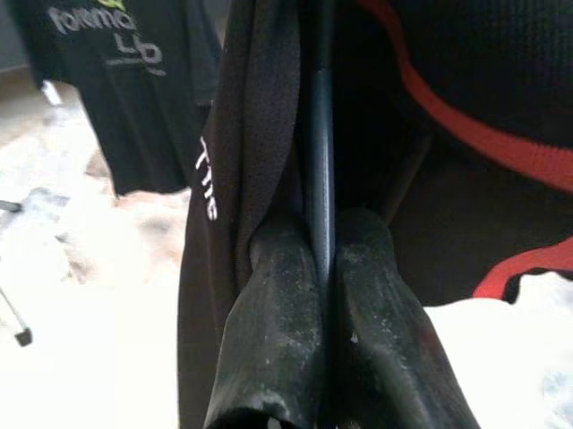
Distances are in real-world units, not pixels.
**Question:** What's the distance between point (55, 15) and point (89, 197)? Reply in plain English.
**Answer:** A string stretched from point (55, 15) to point (89, 197) would measure 56.0 cm.

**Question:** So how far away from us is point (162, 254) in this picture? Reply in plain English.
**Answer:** Point (162, 254) appears at a camera distance of 93.7 cm.

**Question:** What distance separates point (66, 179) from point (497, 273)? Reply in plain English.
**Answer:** The distance separating point (66, 179) and point (497, 273) is roughly 122.7 cm.

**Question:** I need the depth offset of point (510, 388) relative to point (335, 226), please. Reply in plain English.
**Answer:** Point (510, 388) is farther from the camera than point (335, 226) by 66.5 cm.

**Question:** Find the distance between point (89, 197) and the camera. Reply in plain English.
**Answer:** As far as I can tell, point (89, 197) is 105.2 cm from the camera.

